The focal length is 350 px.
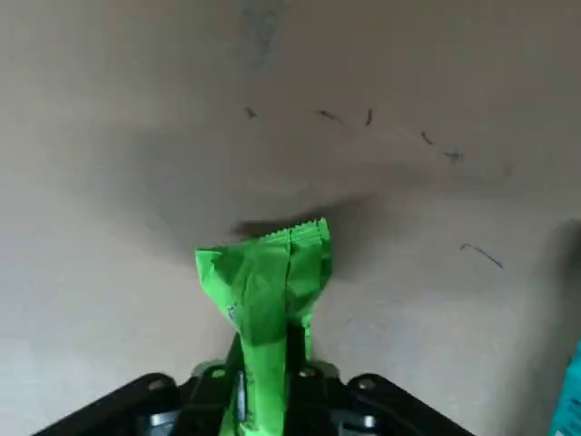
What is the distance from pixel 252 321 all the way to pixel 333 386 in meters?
0.04

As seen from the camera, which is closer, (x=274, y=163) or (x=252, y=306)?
(x=252, y=306)

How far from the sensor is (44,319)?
7.33 inches

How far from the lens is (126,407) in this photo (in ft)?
0.30

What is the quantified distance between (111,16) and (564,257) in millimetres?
241

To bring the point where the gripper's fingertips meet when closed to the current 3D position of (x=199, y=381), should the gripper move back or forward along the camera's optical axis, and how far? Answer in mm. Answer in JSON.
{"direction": "back", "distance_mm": 52}

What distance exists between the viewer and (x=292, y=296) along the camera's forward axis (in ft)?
0.45

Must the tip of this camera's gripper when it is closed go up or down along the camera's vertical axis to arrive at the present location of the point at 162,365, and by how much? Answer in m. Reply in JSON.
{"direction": "down", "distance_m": 0.020}

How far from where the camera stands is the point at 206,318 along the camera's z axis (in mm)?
175

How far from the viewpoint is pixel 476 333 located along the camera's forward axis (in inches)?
6.32

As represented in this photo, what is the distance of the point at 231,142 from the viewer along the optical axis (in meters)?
0.17

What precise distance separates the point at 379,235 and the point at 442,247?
29 mm

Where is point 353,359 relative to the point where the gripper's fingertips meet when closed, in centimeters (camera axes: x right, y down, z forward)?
(3.8, 1.2, 1.2)

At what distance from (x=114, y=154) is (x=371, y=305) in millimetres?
147

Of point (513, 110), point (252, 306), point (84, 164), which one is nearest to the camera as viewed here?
point (252, 306)

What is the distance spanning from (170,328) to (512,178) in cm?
17.7

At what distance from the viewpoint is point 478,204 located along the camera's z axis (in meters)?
0.16

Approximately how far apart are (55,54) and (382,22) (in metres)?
0.16

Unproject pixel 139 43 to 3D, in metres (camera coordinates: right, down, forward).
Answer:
(-0.075, -0.087, 0.172)

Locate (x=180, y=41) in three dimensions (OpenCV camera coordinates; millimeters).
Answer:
(-54, -86, 169)

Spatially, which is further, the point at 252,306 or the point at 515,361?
the point at 515,361

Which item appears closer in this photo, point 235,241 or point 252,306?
point 252,306

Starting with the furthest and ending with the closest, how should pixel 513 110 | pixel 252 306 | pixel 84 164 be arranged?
pixel 84 164 > pixel 513 110 > pixel 252 306

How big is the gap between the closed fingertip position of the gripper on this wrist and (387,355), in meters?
0.06

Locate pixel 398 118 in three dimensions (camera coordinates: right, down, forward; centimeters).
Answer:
(4.9, -4.6, 15.9)

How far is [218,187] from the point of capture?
0.17 metres

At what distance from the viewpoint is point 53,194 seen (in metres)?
0.18
